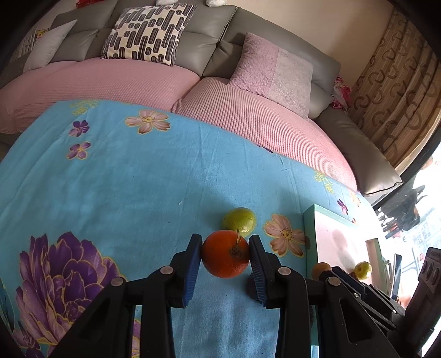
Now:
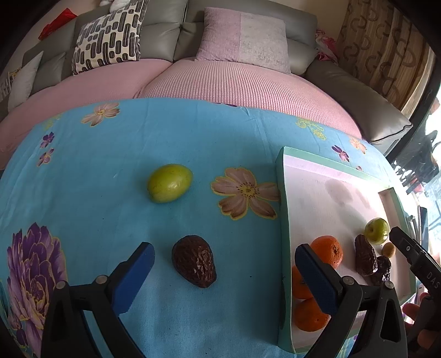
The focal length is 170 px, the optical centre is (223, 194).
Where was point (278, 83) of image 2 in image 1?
[299, 131]
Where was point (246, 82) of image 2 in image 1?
[276, 125]
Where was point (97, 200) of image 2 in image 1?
[165, 225]
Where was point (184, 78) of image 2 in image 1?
[223, 106]
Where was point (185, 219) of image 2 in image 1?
hidden
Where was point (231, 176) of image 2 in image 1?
[276, 222]
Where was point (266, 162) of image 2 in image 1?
[297, 211]
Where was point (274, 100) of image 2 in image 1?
[296, 148]
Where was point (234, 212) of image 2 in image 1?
[280, 251]
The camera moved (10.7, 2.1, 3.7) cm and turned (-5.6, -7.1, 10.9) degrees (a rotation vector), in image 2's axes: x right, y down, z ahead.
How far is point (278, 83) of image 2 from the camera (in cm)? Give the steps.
Match in image 1: (299, 131)
Lens distortion: too large to triangulate
Estimated depth ≈ 42.4 cm
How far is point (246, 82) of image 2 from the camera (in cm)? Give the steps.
Match in image 1: (276, 125)
Lens distortion: too large to triangulate
Estimated depth ≈ 38.7 cm
